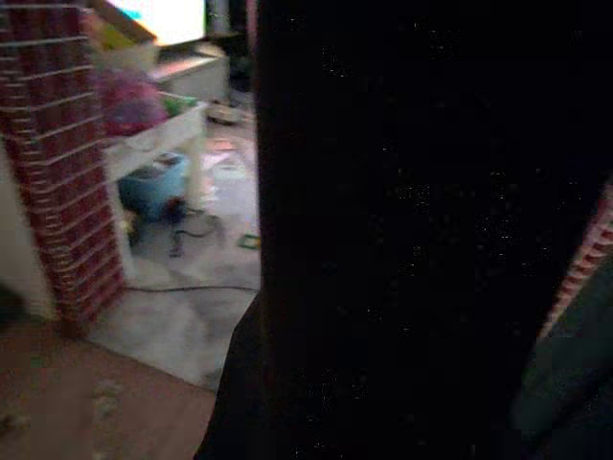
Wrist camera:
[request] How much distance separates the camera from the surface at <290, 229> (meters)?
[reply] 0.048 m
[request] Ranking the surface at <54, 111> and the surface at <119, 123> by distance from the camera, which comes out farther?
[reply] the surface at <119, 123>
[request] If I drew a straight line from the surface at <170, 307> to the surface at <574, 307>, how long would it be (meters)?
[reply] 0.913 m
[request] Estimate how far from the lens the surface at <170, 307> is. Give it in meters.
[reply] 1.060 m
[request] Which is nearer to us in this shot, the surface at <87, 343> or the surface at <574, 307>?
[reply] the surface at <574, 307>
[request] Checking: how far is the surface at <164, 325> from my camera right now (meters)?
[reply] 1.006 m
